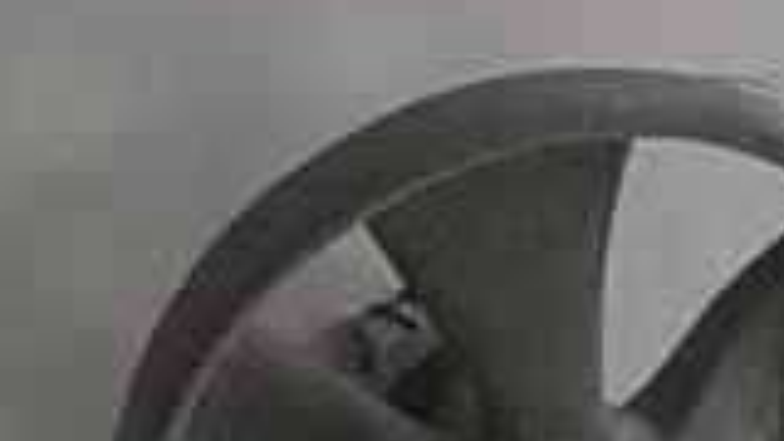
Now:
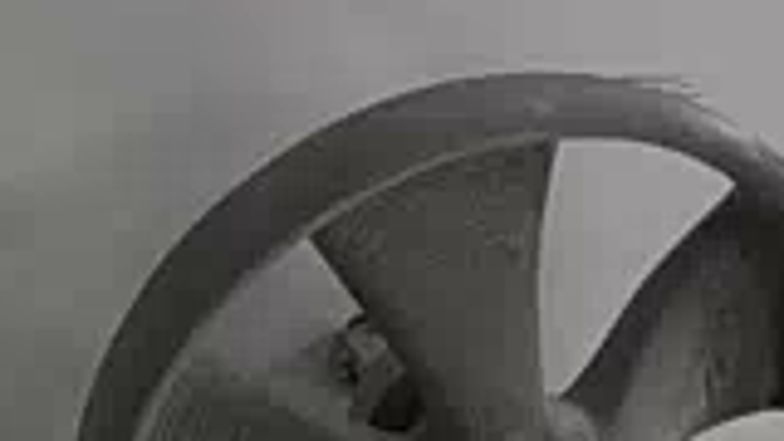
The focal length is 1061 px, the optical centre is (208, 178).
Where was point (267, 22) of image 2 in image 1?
[287, 10]
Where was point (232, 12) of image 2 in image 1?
[253, 0]
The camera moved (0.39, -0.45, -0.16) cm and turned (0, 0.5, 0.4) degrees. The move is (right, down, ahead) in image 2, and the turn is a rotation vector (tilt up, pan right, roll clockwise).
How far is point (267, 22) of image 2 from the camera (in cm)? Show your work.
Same point in image 1: (287, 10)
Lens distortion: small
With the camera's turn undone = (287, 10) rotated by (0, -0.5, -0.4) degrees = (277, 10)
Parallax in y = 10 - 22 = -12 px
Pixels from centre = 10 - 178 = -168 px
Depth = (focal length · move down - pixels from centre · move ahead) / parallax = (1061 · (-0.45) - (-168) · (-0.16)) / (-12) = (-477.45 - 26.88) / (-12) = -504.33 / (-12) = 42.0 cm
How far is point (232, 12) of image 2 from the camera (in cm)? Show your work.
Same point in image 1: (253, 0)
Lens distortion: small
With the camera's turn undone = (253, 0) rotated by (0, -0.5, -0.4) degrees = (242, 0)
Parallax in y = 0 - 12 = -12 px
Pixels from centre = 0 - 178 = -178 px
Depth = (focal length · move down - pixels from centre · move ahead) / parallax = (1061 · (-0.45) - (-178) · (-0.16)) / (-12) = (-477.45 - 28.48) / (-12) = -505.93 / (-12) = 42.2 cm
